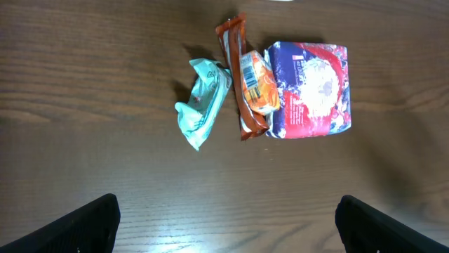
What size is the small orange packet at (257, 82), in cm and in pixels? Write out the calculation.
Real size ≈ 7.9 cm
Edge pixels: (249, 53), (266, 114)
Apparent size = √((266 - 249)² + (114 - 53)²) = 63 px
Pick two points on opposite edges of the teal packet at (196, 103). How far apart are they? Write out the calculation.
Real size ≈ 10.2 cm
Edge pixels: (183, 133), (215, 61)
Apparent size = √((215 - 183)² + (133 - 61)²) = 79 px
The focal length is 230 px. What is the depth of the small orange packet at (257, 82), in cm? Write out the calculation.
Distance from the camera = focal length × real size / apparent size = 230 × 7.9 / 63 = 28.8 cm
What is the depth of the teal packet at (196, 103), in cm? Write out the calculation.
Distance from the camera = focal length × real size / apparent size = 230 × 10.2 / 79 = 29.7 cm
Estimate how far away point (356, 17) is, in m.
0.41
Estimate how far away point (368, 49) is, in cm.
41.6
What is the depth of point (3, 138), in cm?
26.9
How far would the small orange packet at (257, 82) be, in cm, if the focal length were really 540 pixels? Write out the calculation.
Distance from the camera = focal length × real size / apparent size = 540 × 7.9 / 63 = 67.7 cm
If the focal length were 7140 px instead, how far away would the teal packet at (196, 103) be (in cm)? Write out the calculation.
Distance from the camera = focal length × real size / apparent size = 7140 × 10.2 / 79 = 921.9 cm
